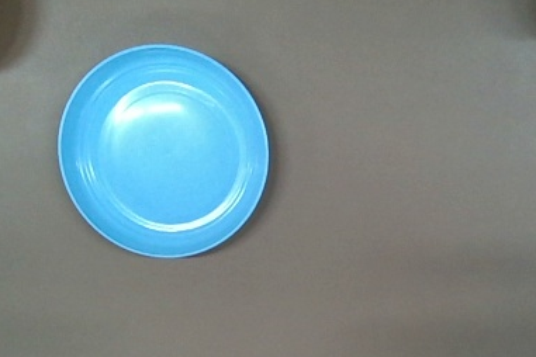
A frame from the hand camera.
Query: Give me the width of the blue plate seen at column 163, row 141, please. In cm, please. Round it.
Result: Looks like 20 cm.
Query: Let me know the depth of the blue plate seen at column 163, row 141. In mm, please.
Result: 531 mm.
